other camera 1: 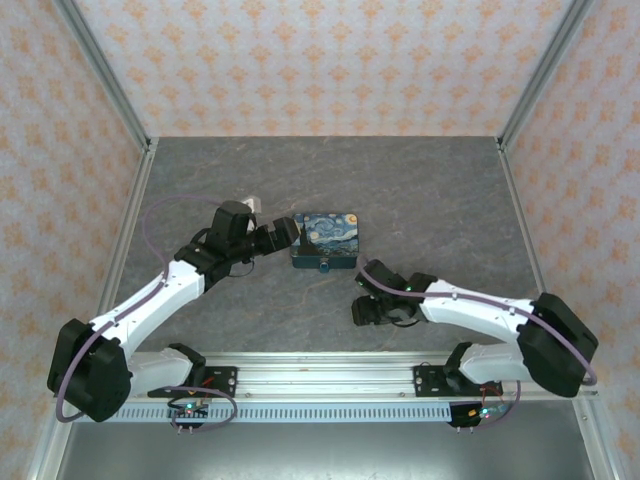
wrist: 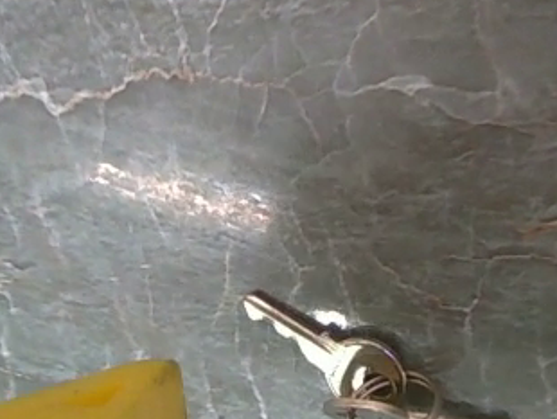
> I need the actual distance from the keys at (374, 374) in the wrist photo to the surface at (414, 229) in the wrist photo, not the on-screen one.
2.6 cm
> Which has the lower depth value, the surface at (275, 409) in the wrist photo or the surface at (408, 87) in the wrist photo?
the surface at (408, 87) in the wrist photo
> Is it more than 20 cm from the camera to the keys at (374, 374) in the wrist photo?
no
